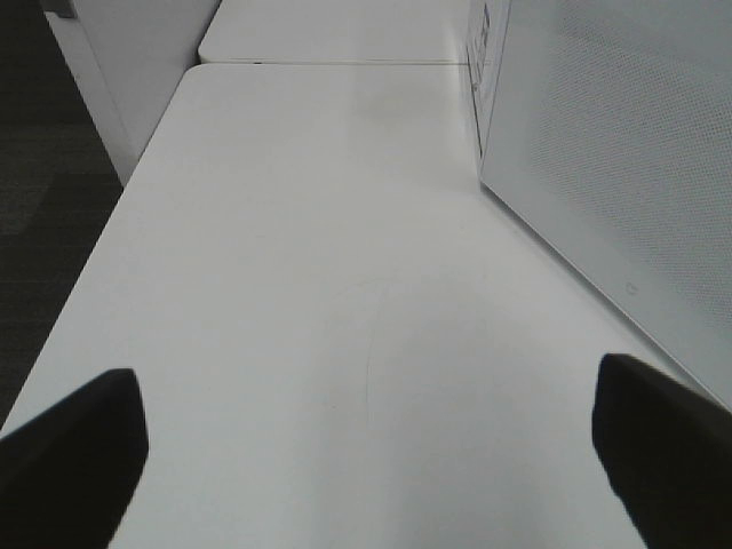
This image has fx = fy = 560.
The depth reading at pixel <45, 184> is 161.9 centimetres.
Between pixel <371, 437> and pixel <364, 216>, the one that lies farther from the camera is pixel <364, 216>.
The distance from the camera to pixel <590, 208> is 41.4 centimetres.
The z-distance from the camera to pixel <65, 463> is 9.2 centimetres.
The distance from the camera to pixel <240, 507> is 34.8 centimetres.
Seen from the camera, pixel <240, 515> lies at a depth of 34.5 centimetres.
